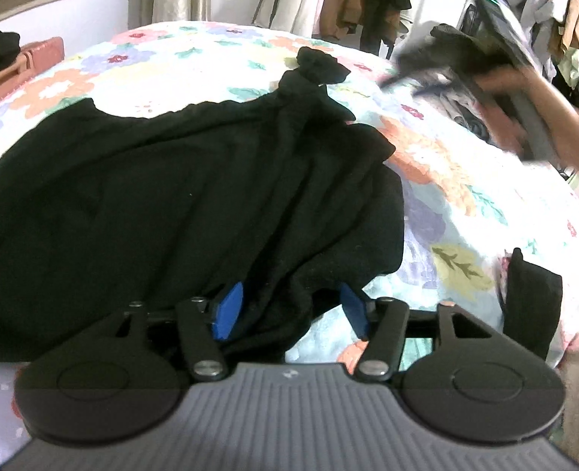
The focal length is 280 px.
(1) How much distance separates the camera from the floral bedspread at x=456, y=184?
a) 31.1 centimeters
b) 61.1 centimeters
Solution: a)
(2) Range to pixel x=359, y=14?
a) 137.1 centimeters
b) 89.7 centimeters
Solution: b)
(3) I'd like the distance from the camera to pixel x=239, y=345.
a) 8.9 centimeters
b) 13.8 centimeters
Solution: b)
(4) Pixel x=143, y=40: how much farther than pixel x=66, y=92?
a) 33.1 centimeters
b) 53.2 centimeters
c) 20.6 centimeters
d) 12.8 centimeters
Solution: c)
(5) Please give distance of pixel x=447, y=12 from the floral bedspread at x=456, y=184.
a) 156.2 centimeters
b) 238.6 centimeters
Solution: a)
(6) Calculate the distance from pixel x=239, y=345 to pixel x=66, y=92.
a) 66.2 centimeters
b) 44.0 centimeters
Solution: b)
(7) Please tell me the depth of pixel x=447, y=12 as seen from the camera.
a) 102.9 centimeters
b) 164.5 centimeters
Solution: a)
(8) Find the depth of pixel x=347, y=228.
a) 20.3 centimeters
b) 37.0 centimeters
Solution: a)
